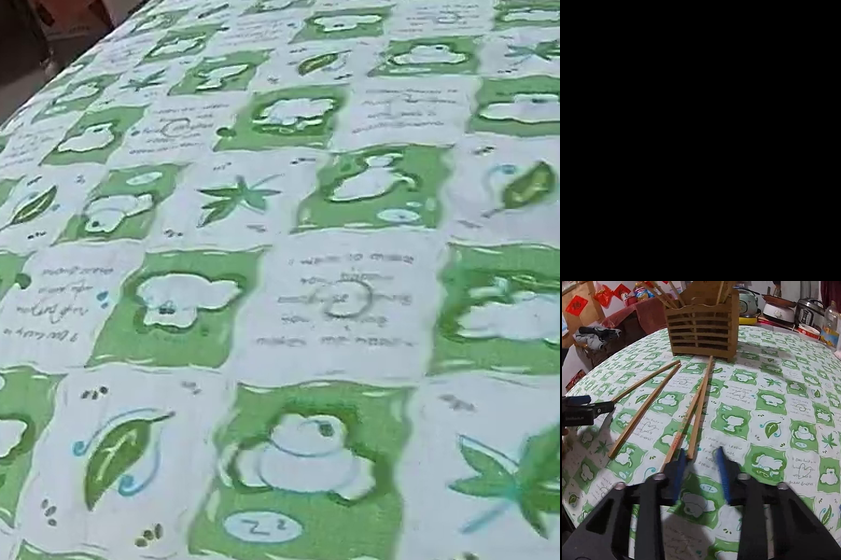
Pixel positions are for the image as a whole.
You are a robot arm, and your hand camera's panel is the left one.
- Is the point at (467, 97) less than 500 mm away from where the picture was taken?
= yes
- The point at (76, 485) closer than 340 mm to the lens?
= yes
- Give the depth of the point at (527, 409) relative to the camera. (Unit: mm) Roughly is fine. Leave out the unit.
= 128
